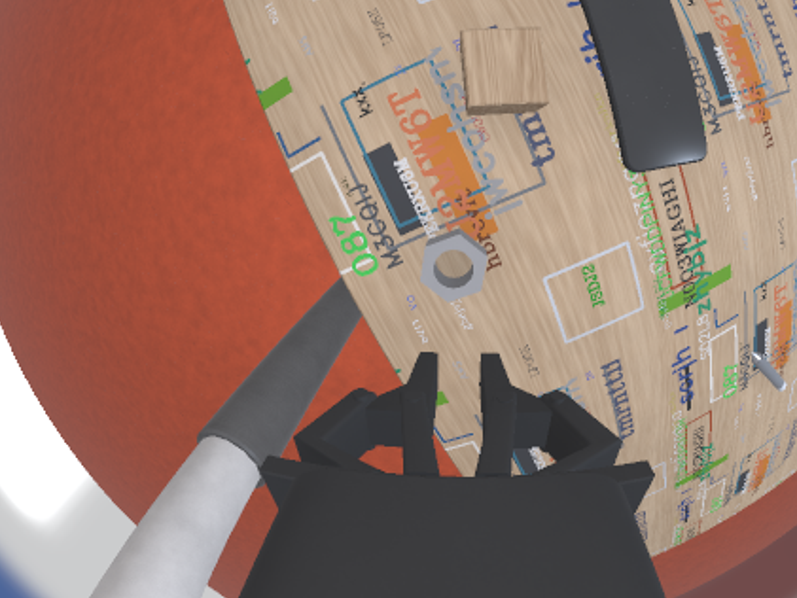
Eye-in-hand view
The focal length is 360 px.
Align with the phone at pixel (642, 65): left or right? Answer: right
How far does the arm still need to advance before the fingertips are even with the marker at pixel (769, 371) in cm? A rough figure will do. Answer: 11 cm
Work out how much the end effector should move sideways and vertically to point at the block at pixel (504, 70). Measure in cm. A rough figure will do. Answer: right by 2 cm, then up by 12 cm
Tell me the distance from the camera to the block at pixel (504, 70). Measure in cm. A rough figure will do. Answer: 16 cm
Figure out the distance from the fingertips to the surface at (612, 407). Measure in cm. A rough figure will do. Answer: 22 cm
